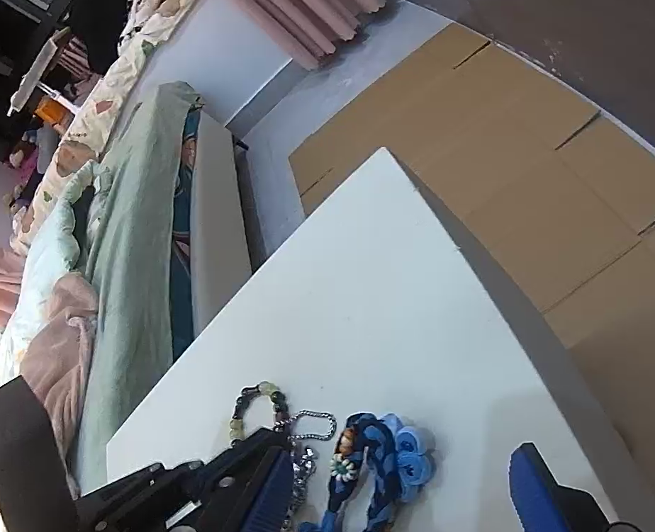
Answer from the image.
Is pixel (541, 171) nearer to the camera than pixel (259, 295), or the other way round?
pixel (259, 295)
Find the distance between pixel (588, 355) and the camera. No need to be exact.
about 21 in
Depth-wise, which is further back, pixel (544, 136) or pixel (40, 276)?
pixel (40, 276)
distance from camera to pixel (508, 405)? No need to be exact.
about 6 in
